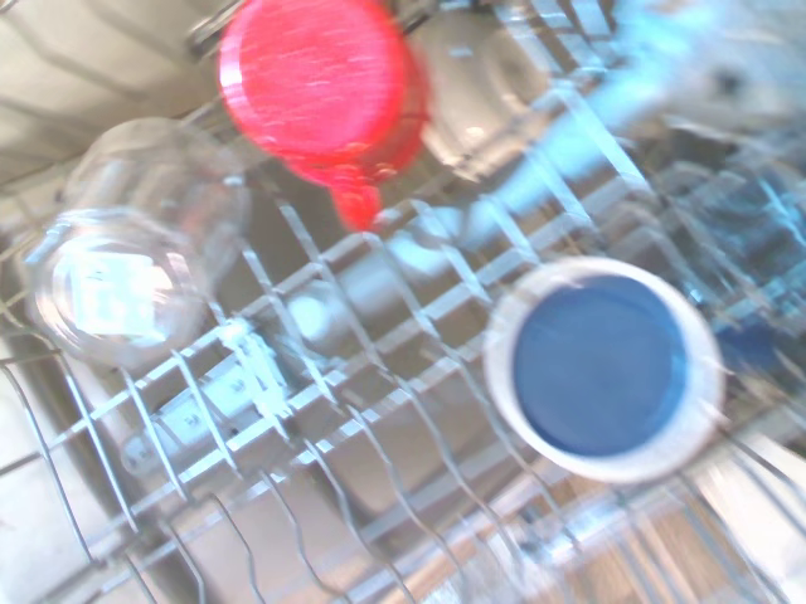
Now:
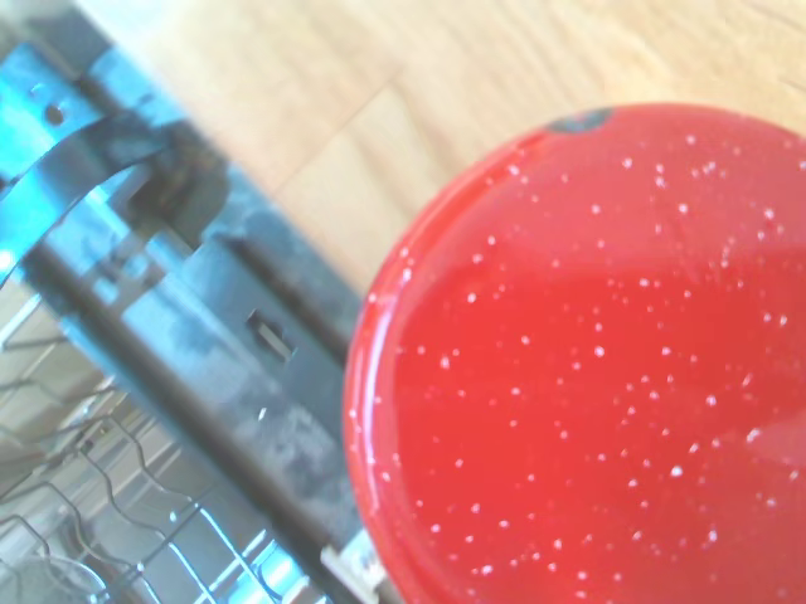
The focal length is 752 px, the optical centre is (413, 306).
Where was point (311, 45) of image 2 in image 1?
out of view
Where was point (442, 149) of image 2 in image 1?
out of view
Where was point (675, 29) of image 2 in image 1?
out of view
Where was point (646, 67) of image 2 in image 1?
out of view
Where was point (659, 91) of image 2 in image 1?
out of view
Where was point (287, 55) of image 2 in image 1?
out of view
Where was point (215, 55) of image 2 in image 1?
out of view
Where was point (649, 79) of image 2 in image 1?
out of view
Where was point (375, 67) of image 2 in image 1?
out of view
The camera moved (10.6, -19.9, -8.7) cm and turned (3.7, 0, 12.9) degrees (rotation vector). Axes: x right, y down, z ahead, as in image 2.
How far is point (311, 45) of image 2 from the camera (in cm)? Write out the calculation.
Same point in image 1: out of view, so can't triangulate
Depth ≈ 20.6 cm
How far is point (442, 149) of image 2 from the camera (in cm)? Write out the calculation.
Same point in image 1: out of view, so can't triangulate
Depth ≈ 20.5 cm
